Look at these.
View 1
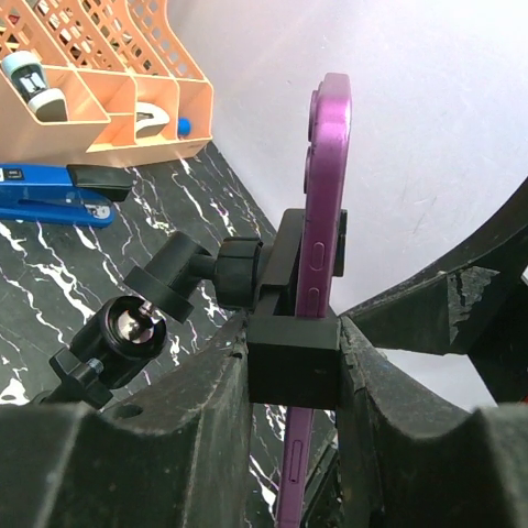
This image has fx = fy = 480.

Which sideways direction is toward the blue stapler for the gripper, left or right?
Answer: Left.
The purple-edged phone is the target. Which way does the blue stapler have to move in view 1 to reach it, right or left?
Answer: Right.
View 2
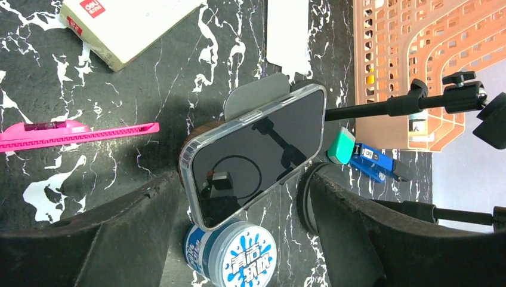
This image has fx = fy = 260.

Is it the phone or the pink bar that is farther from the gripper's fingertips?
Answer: The pink bar.
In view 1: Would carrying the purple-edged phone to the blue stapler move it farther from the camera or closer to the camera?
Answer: Farther.
